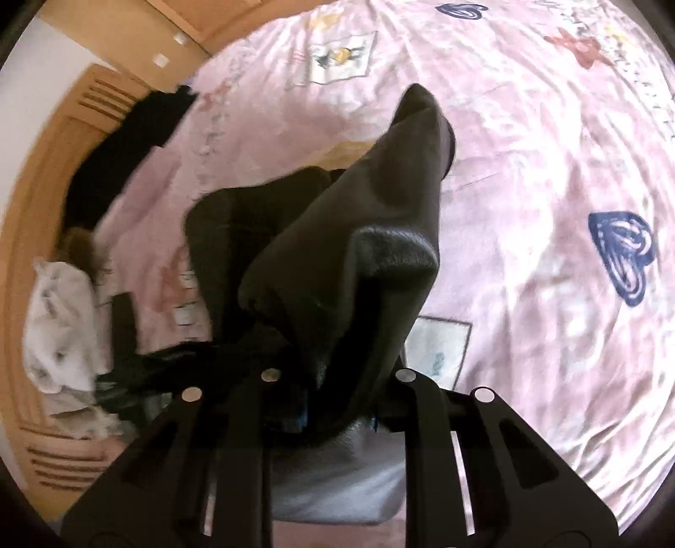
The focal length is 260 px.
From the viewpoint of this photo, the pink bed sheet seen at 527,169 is 9.1 inches away.
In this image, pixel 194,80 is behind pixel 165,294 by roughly 11.1 inches.
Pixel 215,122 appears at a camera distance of 21.0 inches.
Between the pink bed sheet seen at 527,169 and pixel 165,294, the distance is 25.0 inches.
